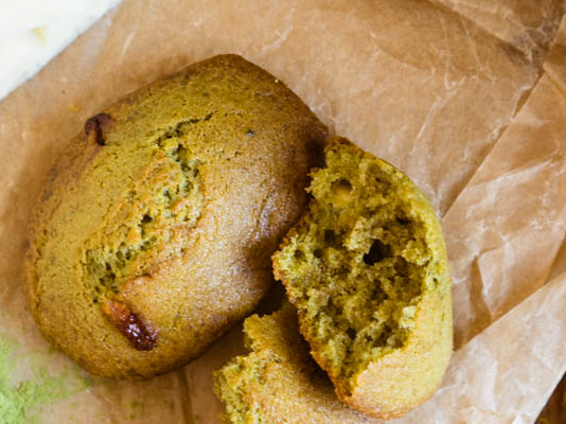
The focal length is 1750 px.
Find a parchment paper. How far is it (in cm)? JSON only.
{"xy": [377, 67], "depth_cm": 39.5}
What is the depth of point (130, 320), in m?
0.371
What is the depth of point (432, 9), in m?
0.393
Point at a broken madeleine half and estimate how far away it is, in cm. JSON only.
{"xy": [371, 283], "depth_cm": 36.4}
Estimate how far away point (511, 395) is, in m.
0.386
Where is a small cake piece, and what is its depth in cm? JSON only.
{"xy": [166, 216], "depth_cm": 36.9}
